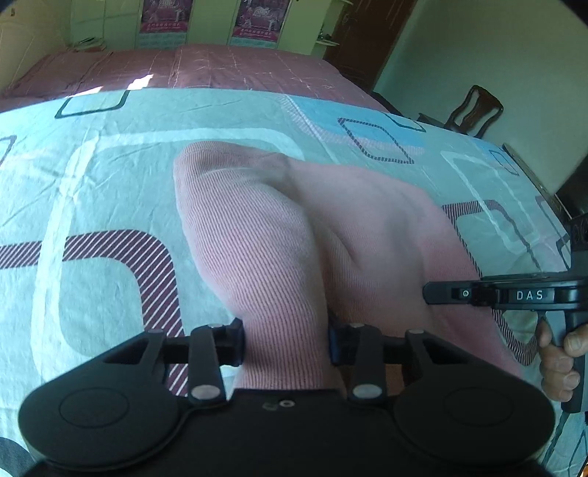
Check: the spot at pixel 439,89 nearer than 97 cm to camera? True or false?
False.
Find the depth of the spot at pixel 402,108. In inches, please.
104.4
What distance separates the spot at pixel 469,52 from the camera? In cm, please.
166.0
